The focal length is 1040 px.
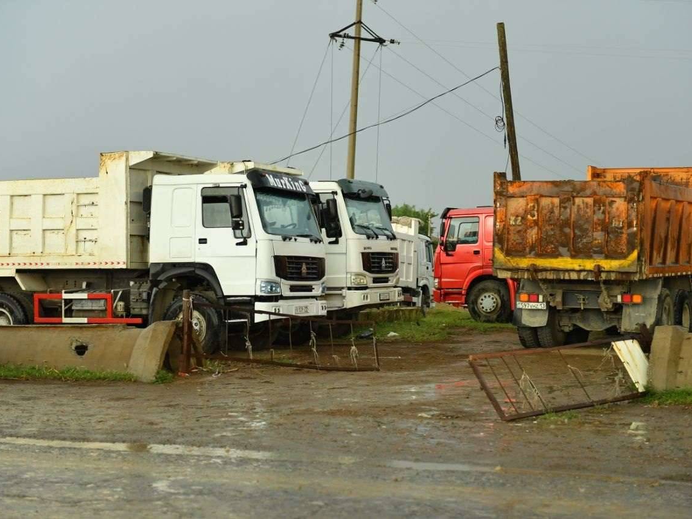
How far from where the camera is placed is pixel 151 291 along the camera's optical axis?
1671cm

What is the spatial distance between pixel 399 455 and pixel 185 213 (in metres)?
9.13

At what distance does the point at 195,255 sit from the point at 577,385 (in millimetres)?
6628

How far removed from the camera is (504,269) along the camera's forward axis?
51.9 feet

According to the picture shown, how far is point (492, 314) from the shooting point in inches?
932

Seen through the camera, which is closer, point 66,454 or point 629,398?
point 66,454

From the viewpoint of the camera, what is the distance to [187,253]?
1609 centimetres

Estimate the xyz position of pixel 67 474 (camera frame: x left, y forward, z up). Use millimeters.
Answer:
(1908, 7115, -1470)

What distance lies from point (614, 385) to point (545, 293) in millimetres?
4276

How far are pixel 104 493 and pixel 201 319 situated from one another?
30.3 ft

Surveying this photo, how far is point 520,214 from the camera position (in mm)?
15668

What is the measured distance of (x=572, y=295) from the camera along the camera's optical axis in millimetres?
15791

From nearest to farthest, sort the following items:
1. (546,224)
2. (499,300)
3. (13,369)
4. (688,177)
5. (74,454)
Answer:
(74,454)
(13,369)
(546,224)
(688,177)
(499,300)

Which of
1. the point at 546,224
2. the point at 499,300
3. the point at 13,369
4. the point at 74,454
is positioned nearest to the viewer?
the point at 74,454

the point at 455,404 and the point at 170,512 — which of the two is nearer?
the point at 170,512

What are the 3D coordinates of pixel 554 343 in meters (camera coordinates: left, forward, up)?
(-3.25, 16.15, -1.31)

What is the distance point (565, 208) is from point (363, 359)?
380cm

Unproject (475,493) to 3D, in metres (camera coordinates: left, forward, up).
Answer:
(-0.81, 6.48, -1.46)

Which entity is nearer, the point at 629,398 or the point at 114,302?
the point at 629,398

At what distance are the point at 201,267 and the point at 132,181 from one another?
1.97 metres

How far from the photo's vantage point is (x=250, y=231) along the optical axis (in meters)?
15.7

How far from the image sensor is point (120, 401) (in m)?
10.9

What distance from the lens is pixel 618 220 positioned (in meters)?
14.9
